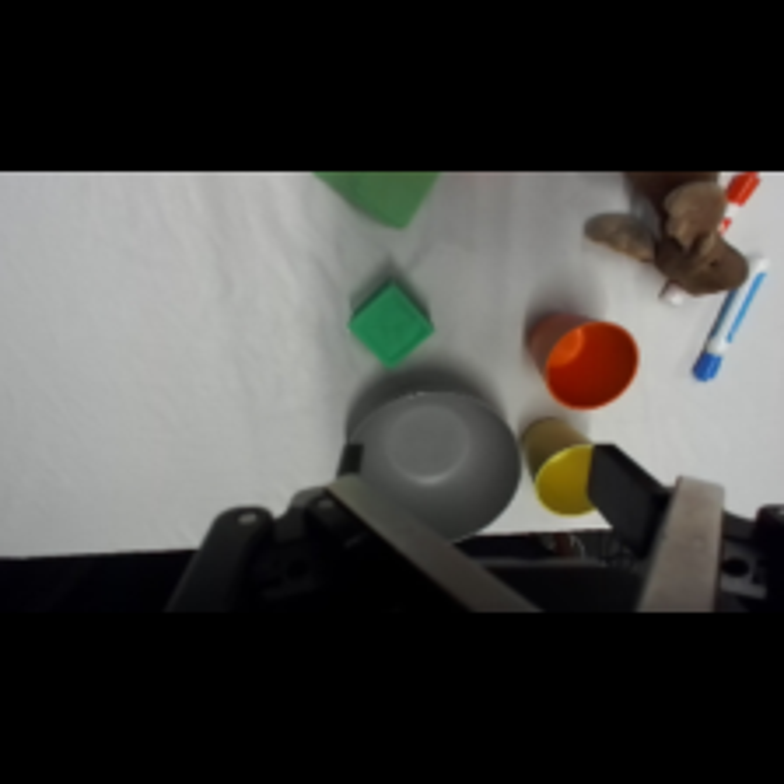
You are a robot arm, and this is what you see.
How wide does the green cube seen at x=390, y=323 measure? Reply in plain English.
To fit around the green cube seen at x=390, y=323, the fingers should spread 5.9 cm.
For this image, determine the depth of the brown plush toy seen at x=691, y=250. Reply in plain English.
The camera sees the brown plush toy seen at x=691, y=250 at a depth of 34.3 cm.
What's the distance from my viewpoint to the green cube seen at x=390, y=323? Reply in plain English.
The estimated depth of the green cube seen at x=390, y=323 from the camera is 37.7 cm.
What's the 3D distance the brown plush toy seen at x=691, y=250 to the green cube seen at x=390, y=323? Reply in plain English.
As the crow flies, the brown plush toy seen at x=691, y=250 to the green cube seen at x=390, y=323 is 25.3 cm.
